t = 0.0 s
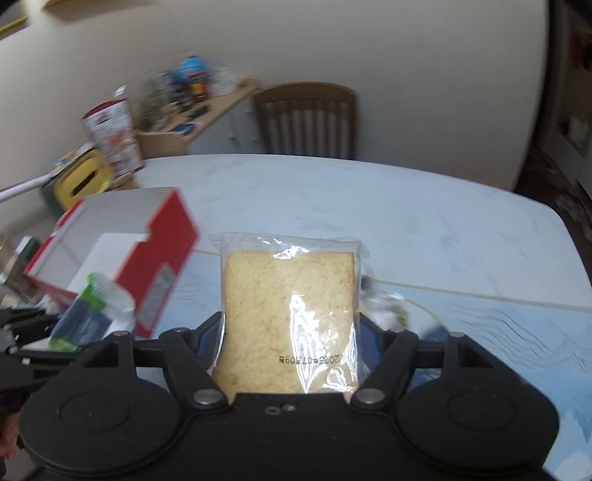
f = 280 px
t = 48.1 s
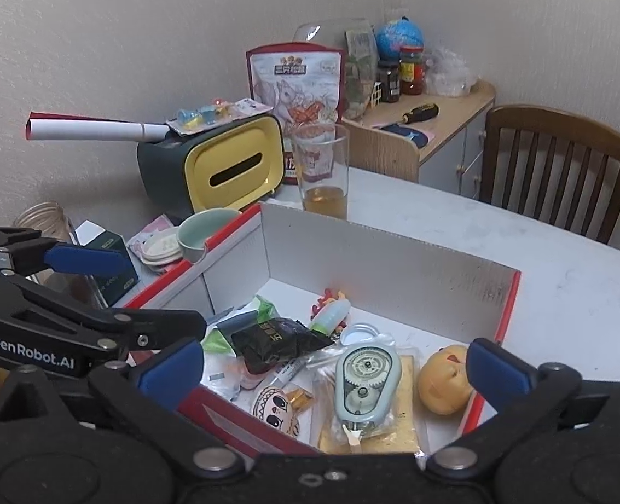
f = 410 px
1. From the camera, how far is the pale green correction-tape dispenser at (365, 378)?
29.6 centimetres.
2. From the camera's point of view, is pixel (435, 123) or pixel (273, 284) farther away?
Pixel (435, 123).
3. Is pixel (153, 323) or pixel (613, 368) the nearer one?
Pixel (153, 323).
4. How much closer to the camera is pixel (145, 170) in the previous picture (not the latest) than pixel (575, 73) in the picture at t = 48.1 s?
16.4 centimetres.
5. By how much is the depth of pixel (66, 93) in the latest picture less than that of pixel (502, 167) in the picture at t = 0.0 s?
49.2 centimetres.
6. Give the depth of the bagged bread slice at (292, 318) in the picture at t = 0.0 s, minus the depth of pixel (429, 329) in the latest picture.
-26.7 centimetres.
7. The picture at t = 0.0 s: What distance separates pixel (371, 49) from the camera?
82.8 centimetres.
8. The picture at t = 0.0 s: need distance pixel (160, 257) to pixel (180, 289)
6.2 centimetres.
